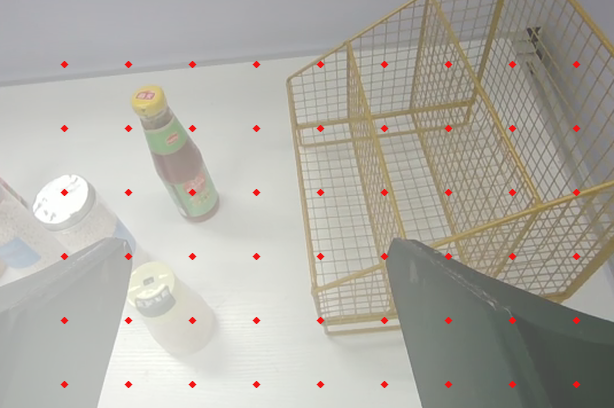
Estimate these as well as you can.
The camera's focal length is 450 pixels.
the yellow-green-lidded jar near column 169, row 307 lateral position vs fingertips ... Left 76mm
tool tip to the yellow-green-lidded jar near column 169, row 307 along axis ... 93mm
